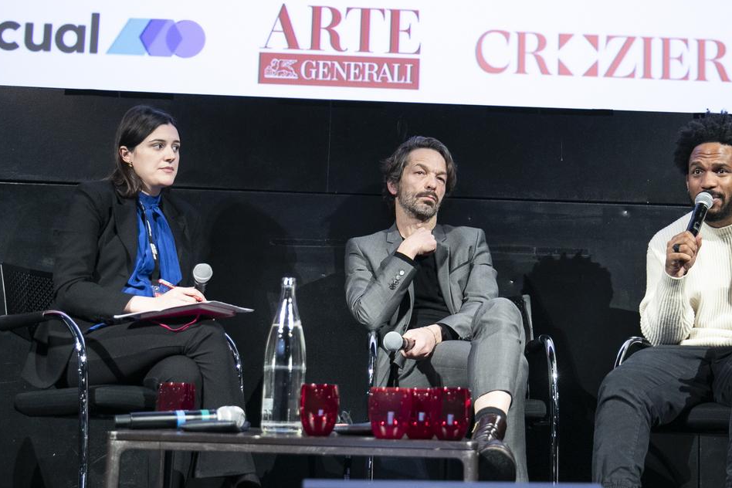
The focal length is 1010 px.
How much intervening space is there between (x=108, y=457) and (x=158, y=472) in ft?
2.09

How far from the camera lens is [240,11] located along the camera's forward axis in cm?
347

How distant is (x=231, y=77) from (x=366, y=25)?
19.2 inches

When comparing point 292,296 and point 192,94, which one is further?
point 192,94

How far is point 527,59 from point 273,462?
1608 mm

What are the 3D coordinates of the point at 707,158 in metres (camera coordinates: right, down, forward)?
(1.02, -0.26, 2.98)

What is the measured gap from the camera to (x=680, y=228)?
2993 mm

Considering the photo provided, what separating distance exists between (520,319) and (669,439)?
937mm

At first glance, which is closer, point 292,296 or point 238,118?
point 292,296

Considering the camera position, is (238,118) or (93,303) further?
(238,118)

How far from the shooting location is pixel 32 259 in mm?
3422

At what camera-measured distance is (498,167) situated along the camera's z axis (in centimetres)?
346

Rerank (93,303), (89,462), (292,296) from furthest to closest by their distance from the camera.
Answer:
1. (89,462)
2. (93,303)
3. (292,296)

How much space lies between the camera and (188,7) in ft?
11.4

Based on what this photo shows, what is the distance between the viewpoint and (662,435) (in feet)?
10.9

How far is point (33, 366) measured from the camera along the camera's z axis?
9.40 feet

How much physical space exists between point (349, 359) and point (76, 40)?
1.40 meters

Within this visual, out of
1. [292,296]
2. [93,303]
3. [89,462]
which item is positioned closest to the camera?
[292,296]

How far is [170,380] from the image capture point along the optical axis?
273 cm

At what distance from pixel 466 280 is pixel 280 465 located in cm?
88

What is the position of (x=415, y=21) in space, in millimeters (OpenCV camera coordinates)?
(168, -757, 3456)

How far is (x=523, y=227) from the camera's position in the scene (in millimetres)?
3437

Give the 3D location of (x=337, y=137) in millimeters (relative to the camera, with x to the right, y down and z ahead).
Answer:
(-95, -365, 3482)
